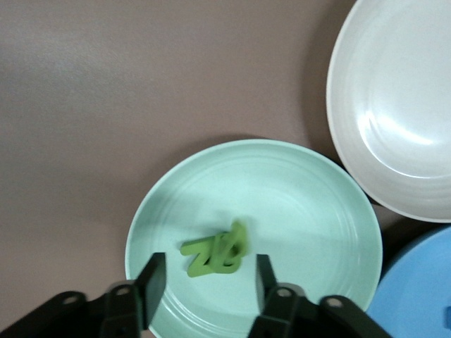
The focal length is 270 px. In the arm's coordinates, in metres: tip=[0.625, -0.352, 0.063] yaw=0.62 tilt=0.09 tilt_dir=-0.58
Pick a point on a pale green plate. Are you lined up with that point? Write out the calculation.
Pale green plate: at (310, 212)
Where the gripper would land: (212, 235)
Gap right in the picture ≈ 0.080 m
Gap up in the picture ≈ 0.018 m
Picture right, in the arm's axes = (cos(yaw), sin(yaw)) = (cos(0.62), sin(0.62)) = (0.814, 0.581)
Picture up, in the arm's axes = (-sin(yaw), cos(yaw)) = (-0.581, 0.814)
Move = gap right × picture right + gap up × picture up = 0.080 × (0.814, 0.581) + 0.018 × (-0.581, 0.814) = (0.055, 0.061) m
Goal = tip + move = (0.625, -0.352) + (0.055, 0.061) = (0.680, -0.291) m
Length of the move = √(0.055² + 0.061²) = 0.082 m
Lined up (within 0.02 m)? 0.082 ≥ 0.02, so no
